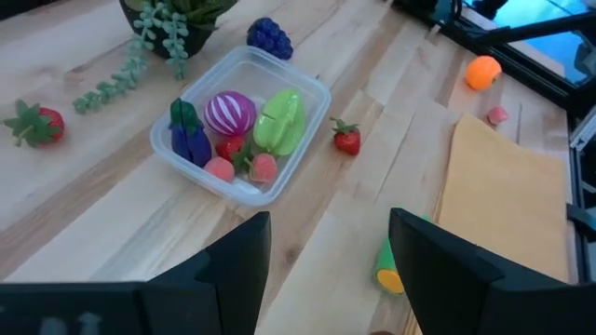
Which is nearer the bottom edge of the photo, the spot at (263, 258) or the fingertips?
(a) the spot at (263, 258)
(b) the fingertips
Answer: a
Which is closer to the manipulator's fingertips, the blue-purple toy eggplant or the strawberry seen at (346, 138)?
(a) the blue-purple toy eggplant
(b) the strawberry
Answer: a
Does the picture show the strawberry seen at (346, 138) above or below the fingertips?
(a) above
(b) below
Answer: a
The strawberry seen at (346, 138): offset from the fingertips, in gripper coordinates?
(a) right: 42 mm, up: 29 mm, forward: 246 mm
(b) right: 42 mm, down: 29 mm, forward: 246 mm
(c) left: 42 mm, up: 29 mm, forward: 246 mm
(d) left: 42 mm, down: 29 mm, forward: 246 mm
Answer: b
